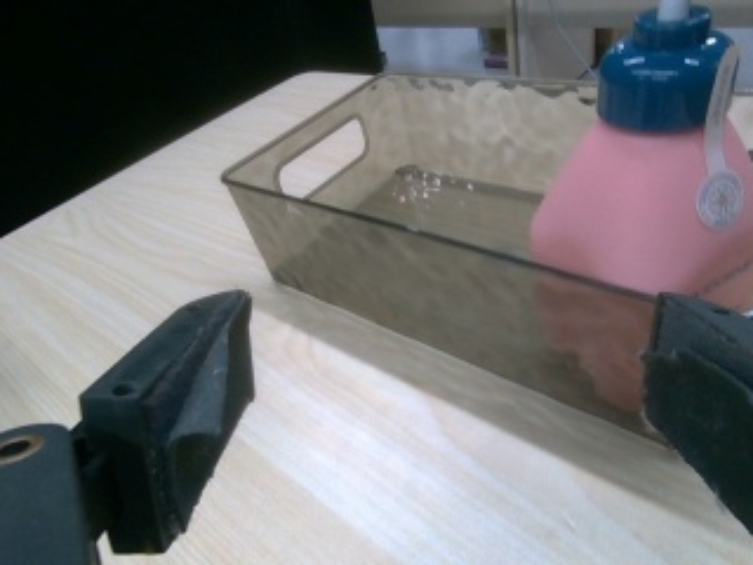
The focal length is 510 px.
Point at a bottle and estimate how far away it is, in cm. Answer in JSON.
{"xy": [655, 222], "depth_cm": 15.4}
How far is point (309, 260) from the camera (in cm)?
27.6
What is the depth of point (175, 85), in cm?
107.7
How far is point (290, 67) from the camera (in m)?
1.35
